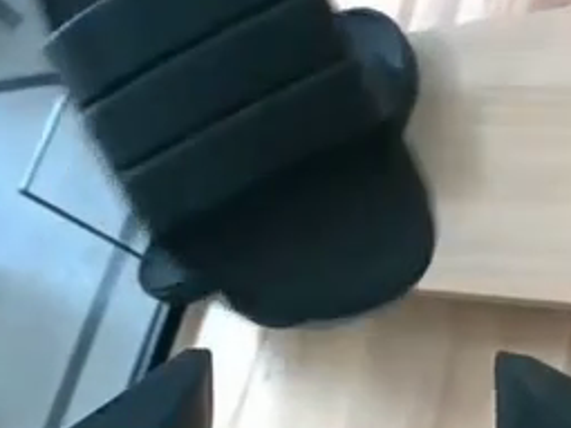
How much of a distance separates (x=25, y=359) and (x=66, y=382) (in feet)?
0.79

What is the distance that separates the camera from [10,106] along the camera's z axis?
10.423 feet

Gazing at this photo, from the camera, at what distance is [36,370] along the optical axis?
7.377 ft

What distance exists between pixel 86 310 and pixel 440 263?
1957 mm

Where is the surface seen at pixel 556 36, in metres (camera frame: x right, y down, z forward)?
(0.175, -0.113, 0.472)

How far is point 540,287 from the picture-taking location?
39.7 centimetres

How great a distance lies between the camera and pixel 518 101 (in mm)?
466

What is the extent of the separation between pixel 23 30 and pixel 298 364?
330.9cm

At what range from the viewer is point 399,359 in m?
0.48

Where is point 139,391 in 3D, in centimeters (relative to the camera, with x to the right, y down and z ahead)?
(-1.8, 2.2, 8.8)

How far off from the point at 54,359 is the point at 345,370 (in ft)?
6.27

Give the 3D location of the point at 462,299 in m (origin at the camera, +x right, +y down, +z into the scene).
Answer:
(0.117, 0.057, 0.475)

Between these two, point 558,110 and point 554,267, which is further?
point 558,110

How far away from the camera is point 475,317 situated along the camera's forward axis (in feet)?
1.51

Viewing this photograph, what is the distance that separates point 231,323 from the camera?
58.8 cm

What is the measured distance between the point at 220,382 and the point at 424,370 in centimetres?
17.6

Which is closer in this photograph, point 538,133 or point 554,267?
point 554,267

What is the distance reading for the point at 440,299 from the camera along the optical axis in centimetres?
48.3

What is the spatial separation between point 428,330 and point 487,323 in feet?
0.13

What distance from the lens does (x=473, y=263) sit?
430mm
